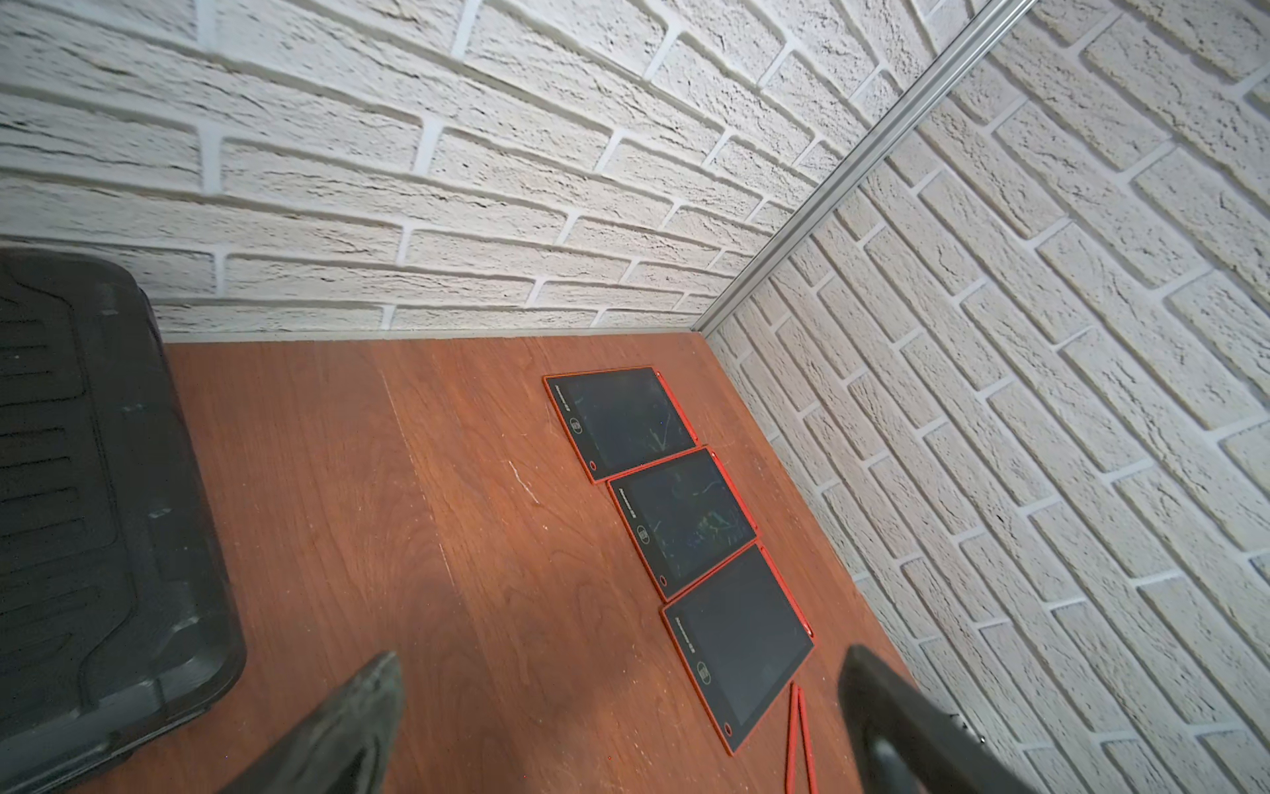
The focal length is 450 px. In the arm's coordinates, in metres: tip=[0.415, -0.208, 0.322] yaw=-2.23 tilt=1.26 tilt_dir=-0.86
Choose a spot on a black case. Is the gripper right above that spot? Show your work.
Black case: pixel (121, 635)
Going straight down, the gripper lands at: (381, 777)
Gap right in the picture ≈ -0.143 m
Gap up in the picture ≈ 0.040 m
Picture right, in the arm's axes = (cos(yaw), sin(yaw)) = (cos(-2.23), sin(-2.23)) = (-0.612, -0.790)
Picture up, in the arm's axes = (-sin(yaw), cos(yaw)) = (0.790, -0.612)
Move = gap right · picture right + gap up · picture up = -0.143 · (-0.612, -0.790) + 0.040 · (0.790, -0.612) = (0.119, 0.088) m
Goal = tip + move = (0.415, -0.208) + (0.119, 0.088) = (0.534, -0.120) m
Distance to move = √(0.119² + 0.088²) = 0.148 m
Lined up (within 0.02 m)? 0.148 ≥ 0.02, so no
